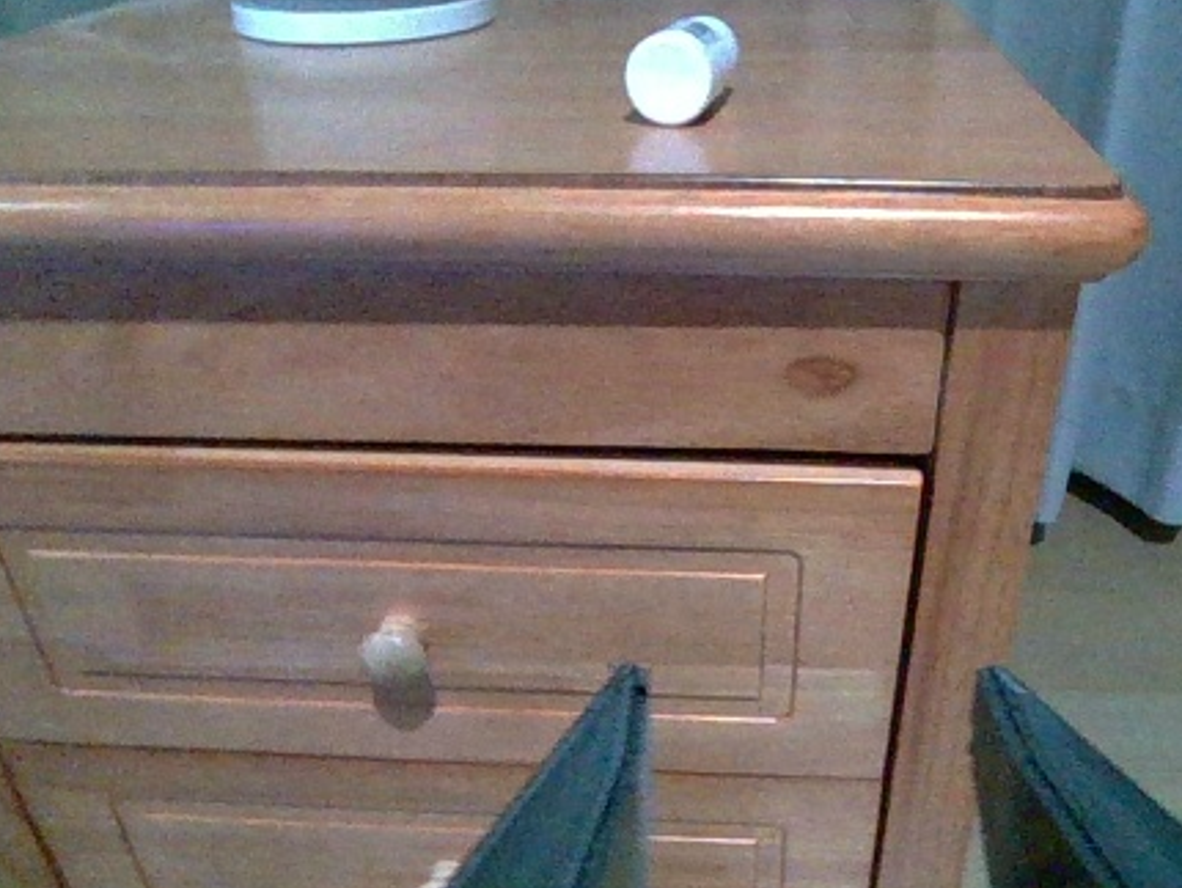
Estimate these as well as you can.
Query: Would shifting the nightstand at pixel (1018, 504) a little to the right in the picture bring it closer to the medicine bottle at pixel (685, 64) there?
Result: No.
Query: If you crop this photo from the bottom edge upward, is the medicine bottle at pixel (685, 64) the last of the two to be cut away, compared with the nightstand at pixel (1018, 504)?
Result: Yes.
Query: In a left-right flipped copy of this picture, which side would the nightstand at pixel (1018, 504) be on relative to the medicine bottle at pixel (685, 64), right or left?
Result: Left.
Query: Of left or right, which half of the picture lacks the part of the drawer at pixel (166, 614)?
Result: Right.
